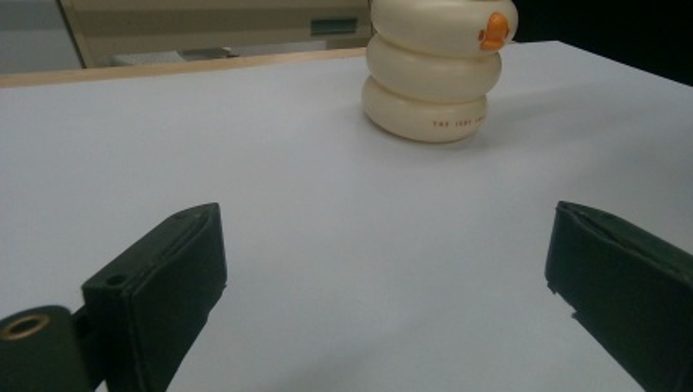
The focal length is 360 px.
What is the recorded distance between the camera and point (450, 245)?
19.1cm

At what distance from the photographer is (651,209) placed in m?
0.232

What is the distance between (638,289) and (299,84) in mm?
326

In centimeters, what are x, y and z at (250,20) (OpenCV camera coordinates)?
(-35.9, -65.5, 131.4)

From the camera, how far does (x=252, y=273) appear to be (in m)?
0.166

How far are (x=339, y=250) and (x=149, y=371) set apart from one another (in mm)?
124

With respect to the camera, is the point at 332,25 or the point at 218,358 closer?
the point at 218,358

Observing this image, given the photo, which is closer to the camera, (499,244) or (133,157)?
(499,244)

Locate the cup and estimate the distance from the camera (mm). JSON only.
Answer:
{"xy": [433, 69], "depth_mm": 238}

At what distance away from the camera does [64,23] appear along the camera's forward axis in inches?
41.03

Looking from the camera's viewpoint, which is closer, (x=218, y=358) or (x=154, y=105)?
(x=218, y=358)

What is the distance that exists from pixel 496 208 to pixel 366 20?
1.511 metres

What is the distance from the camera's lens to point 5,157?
0.219 m

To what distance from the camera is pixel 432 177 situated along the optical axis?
241mm

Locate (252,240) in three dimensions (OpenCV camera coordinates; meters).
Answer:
(-0.049, 0.023, 0.182)

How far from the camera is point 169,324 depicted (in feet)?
0.221

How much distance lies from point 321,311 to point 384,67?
0.178 meters

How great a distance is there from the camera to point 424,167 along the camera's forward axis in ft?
0.819
